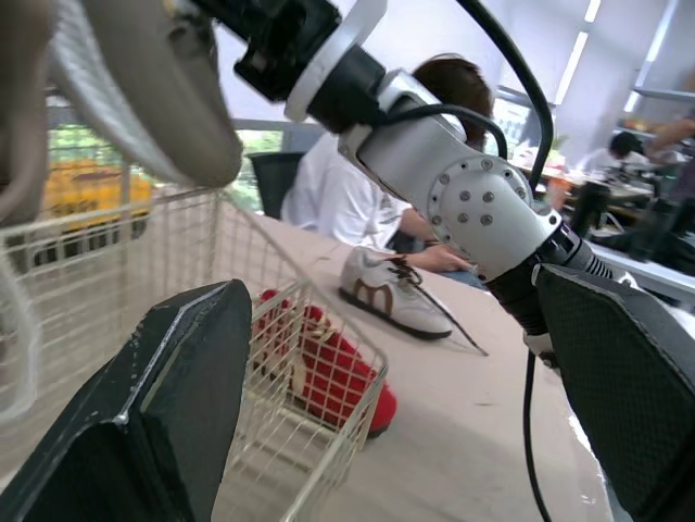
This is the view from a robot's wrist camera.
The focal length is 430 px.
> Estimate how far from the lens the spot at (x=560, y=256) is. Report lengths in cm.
Estimated at 23.0 cm.
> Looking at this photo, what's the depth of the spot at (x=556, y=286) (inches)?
That's 3.7 in.
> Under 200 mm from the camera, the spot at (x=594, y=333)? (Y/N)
Y
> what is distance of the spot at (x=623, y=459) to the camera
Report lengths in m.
Approximately 0.070 m.
